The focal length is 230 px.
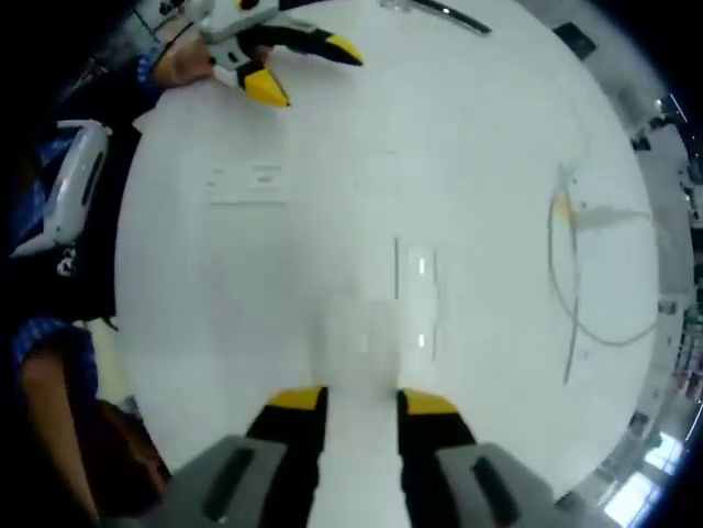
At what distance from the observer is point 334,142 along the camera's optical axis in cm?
17.3

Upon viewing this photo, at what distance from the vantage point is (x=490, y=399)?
0.178 meters

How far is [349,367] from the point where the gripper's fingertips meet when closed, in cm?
4.2

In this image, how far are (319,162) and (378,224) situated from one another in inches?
2.89

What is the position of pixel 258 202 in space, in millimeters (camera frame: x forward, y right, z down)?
(170, -83, -65)

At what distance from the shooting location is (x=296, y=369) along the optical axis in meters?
0.172

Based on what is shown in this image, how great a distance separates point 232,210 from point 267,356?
126 mm

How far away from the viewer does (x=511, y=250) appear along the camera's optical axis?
17.9 centimetres

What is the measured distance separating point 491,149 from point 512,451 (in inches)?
13.84

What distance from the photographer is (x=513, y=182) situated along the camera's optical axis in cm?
18.0

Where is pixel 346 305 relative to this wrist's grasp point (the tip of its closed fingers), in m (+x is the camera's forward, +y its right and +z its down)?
(0.045, -0.021, -0.037)

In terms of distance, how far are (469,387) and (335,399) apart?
11.9 cm

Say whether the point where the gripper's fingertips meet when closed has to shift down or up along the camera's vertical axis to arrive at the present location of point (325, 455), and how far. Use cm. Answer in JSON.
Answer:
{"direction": "down", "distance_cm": 11.0}

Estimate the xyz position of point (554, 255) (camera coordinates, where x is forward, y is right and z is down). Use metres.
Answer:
(0.182, 0.208, -0.028)

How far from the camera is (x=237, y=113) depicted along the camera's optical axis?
0.169 metres

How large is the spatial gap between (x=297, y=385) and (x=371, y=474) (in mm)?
127

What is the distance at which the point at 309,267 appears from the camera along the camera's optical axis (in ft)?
0.565

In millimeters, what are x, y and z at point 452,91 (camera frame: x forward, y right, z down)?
(178, 103, -212)

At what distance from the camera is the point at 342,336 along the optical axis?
170 mm

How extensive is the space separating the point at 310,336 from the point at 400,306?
0.073 meters

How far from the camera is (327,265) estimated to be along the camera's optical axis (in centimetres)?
17.3

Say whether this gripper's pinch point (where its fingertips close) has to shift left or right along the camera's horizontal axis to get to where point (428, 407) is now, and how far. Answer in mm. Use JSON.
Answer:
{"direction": "right", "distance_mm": 19}
